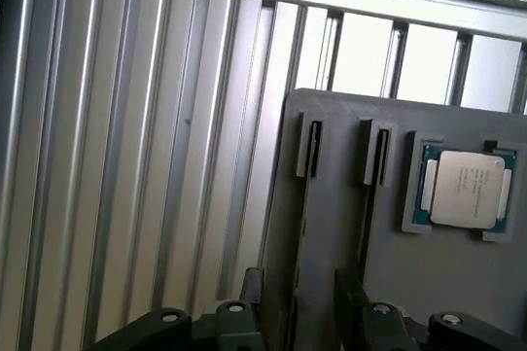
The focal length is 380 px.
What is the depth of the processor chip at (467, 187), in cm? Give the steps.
True size ≈ 4.2 cm
Opposite edges: (462, 227), (473, 153)
Apparent size = √((473 - 462)² + (227 - 153)²) = 75 px
Depth = focal length · true size / apparent size = 380 · 4.2 / 75 = 21.3 cm
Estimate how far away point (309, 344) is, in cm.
23.2
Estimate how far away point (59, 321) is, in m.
0.239
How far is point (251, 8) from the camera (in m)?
0.228
